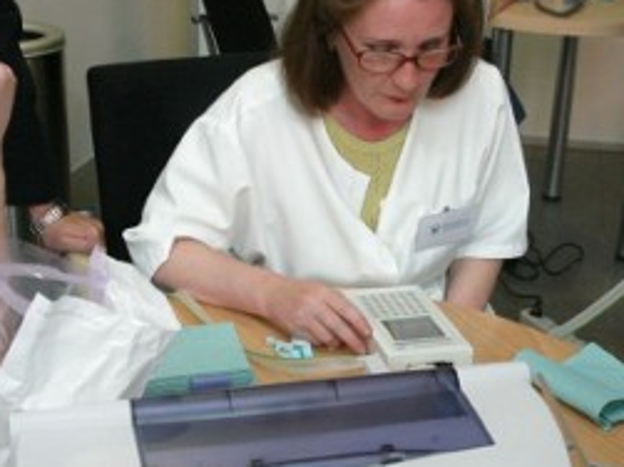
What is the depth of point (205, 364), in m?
1.197
